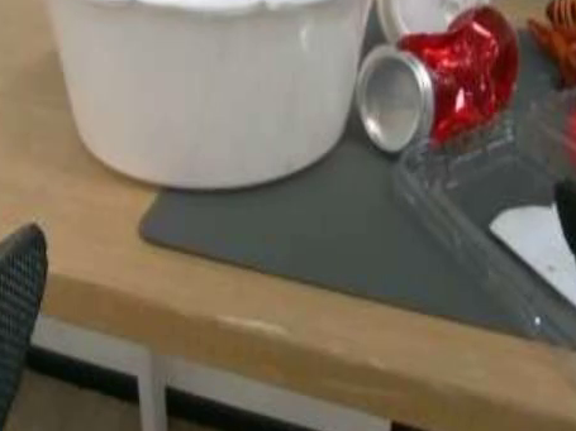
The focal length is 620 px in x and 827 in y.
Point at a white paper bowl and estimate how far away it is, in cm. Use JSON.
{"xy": [209, 22], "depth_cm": 30.3}
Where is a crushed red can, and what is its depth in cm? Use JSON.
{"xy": [437, 85], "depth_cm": 37.4}
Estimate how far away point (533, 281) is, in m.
0.297
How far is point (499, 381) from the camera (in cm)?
25.4
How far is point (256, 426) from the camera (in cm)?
125.0
